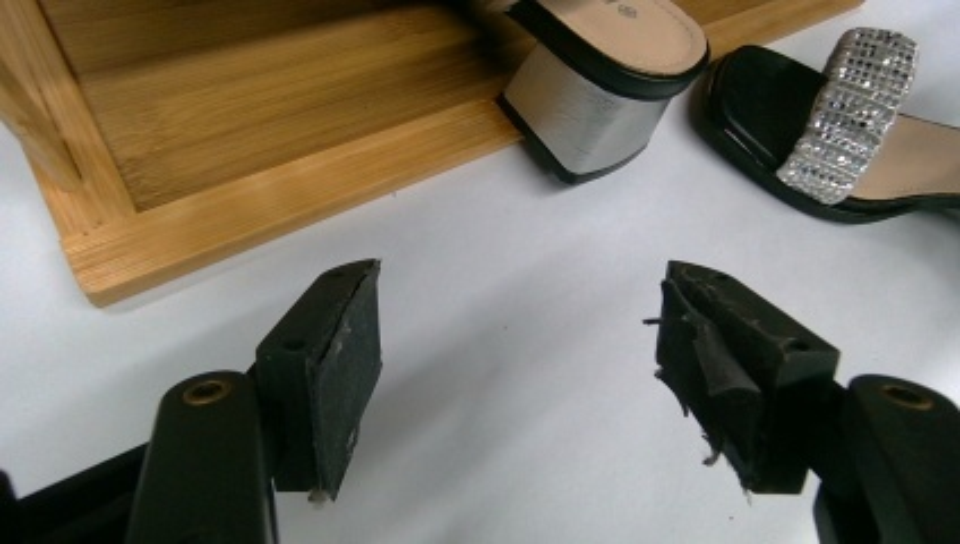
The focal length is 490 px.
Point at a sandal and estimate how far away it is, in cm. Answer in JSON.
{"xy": [621, 51], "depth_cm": 15.5}
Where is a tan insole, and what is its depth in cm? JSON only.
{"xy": [915, 164], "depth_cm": 24.4}
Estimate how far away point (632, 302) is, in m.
0.192
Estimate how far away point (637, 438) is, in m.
0.170
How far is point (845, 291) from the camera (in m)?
0.224
